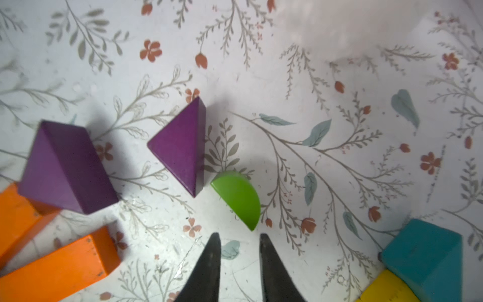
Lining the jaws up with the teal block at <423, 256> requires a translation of 12.2 centimetres to the right and 2.2 centimetres down.
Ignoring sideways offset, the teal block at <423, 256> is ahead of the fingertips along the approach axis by 0.9 centimetres.
